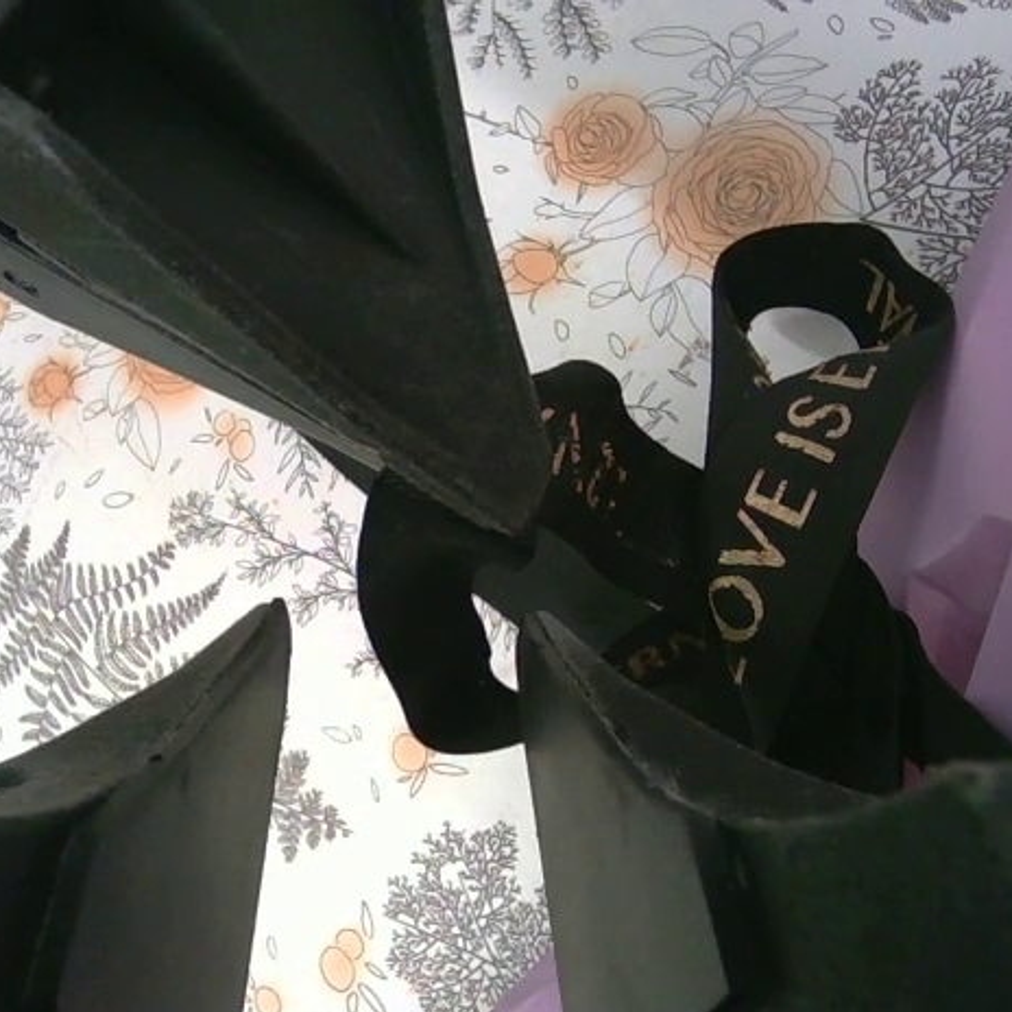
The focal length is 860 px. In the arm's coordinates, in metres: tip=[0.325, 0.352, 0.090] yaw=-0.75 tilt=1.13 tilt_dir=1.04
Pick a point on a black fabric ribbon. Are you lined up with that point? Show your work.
Black fabric ribbon: at (770, 637)
Spot straight below the gripper: (528, 655)
Error right in the picture ≈ 0.059 m
Error up in the picture ≈ -0.002 m
Picture right, in the arm's axes = (cos(yaw), sin(yaw)) = (cos(-0.75), sin(-0.75)) = (0.732, -0.682)
Picture up, in the arm's axes = (-sin(yaw), cos(yaw)) = (0.682, 0.732)
Move = error right × picture right + error up × picture up = 0.059 × (0.732, -0.682) + (-0.002) × (0.682, 0.732) = (0.042, -0.042) m
Goal = tip + move = (0.325, 0.352) + (0.042, -0.042) = (0.367, 0.310) m
Distance to move = √(0.042² + (-0.042)²) = 0.059 m
Lined up (within 0.02 m)? 0.059 ≥ 0.02, so no
